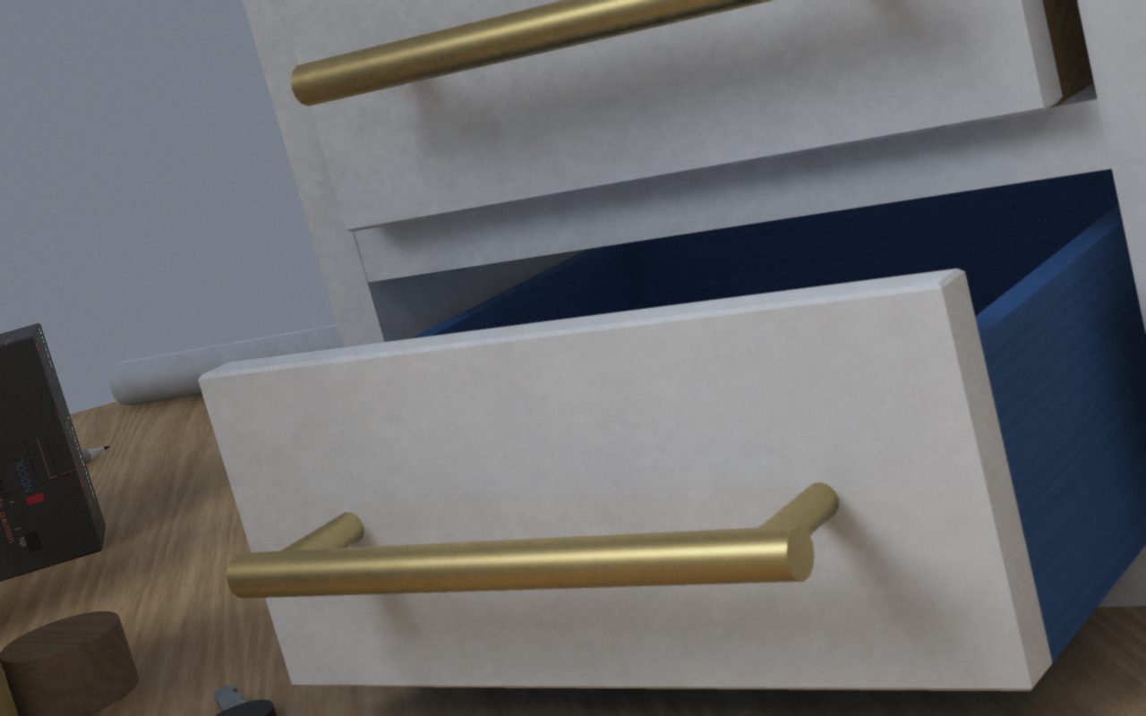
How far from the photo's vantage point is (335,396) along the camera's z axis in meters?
0.48

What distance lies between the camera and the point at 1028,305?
0.42 metres

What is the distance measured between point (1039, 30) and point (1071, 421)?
0.09 m

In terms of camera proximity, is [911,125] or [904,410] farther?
[911,125]

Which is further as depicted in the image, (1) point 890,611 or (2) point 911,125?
(2) point 911,125

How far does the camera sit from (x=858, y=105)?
0.46 m

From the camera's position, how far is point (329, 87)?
499 millimetres

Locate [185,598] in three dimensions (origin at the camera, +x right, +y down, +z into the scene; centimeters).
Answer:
(-13.7, 8.5, 70.0)

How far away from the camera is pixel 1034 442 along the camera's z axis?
42.1 cm

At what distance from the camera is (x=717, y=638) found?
443 mm

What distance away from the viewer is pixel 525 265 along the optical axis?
638mm

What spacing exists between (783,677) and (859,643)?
2.2 centimetres

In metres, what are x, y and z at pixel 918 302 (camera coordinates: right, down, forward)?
(0.068, -0.011, 0.390)

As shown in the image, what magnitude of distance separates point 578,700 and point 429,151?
0.15m

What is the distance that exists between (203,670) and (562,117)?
222 mm

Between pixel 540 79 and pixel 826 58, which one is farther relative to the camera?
pixel 540 79

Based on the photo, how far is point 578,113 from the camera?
1.652 feet
